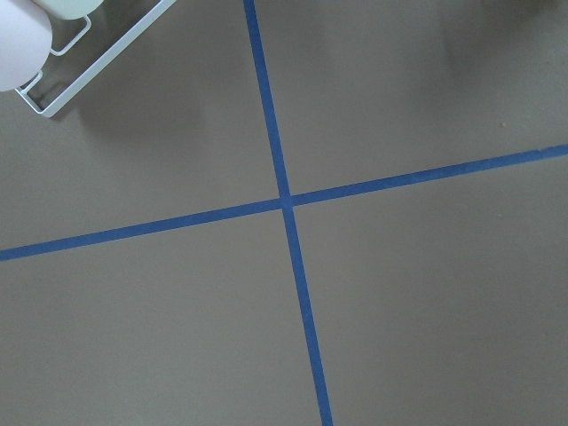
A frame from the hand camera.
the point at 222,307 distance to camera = 0.375 m.
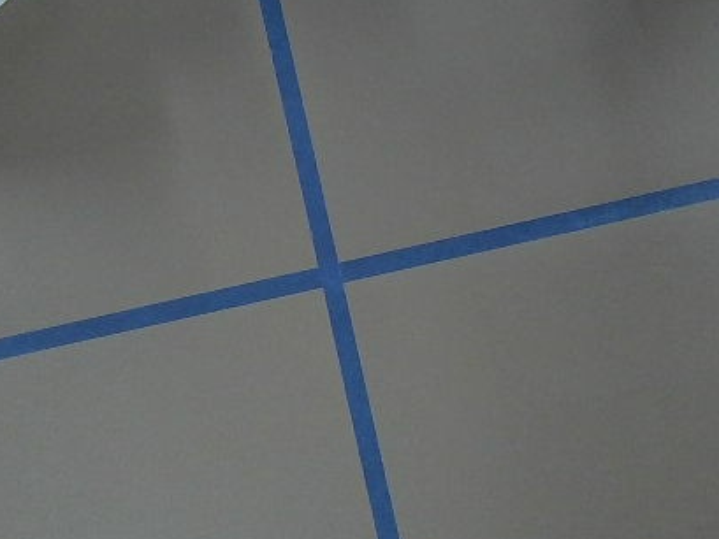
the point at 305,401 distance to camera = 0.388 m.
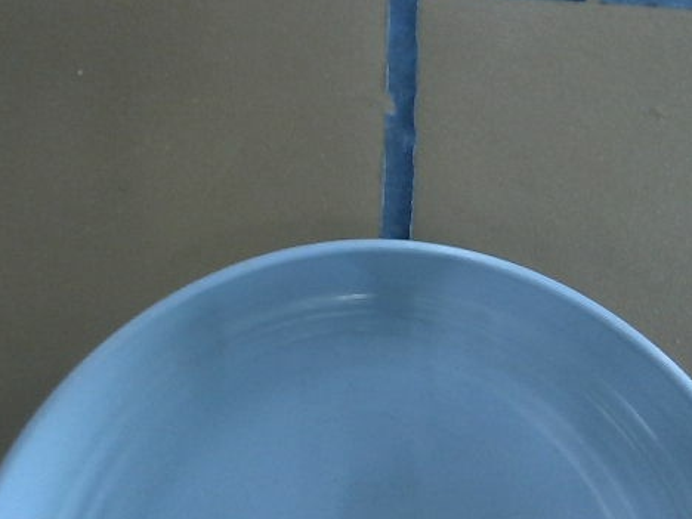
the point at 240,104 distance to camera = 0.203 m.
